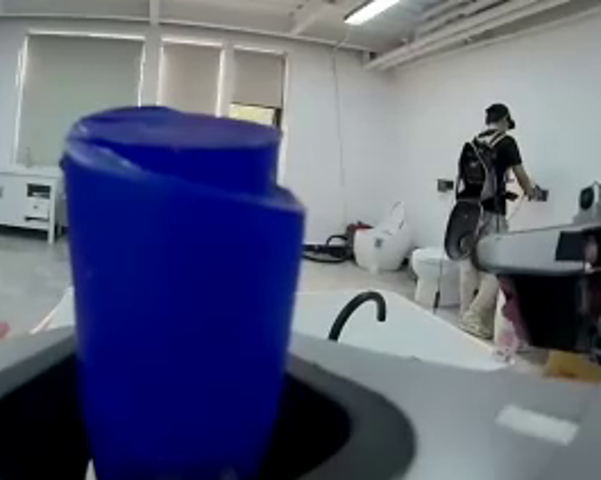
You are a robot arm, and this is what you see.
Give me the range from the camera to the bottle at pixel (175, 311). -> approx. 2.4 in
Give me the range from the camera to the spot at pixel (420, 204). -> approx. 182.5 in
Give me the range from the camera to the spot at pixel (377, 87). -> approx. 194.4 in
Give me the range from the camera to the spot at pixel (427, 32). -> approx. 148.5 in
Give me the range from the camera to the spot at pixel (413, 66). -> approx. 180.4 in
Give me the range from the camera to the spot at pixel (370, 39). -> approx. 175.2 in
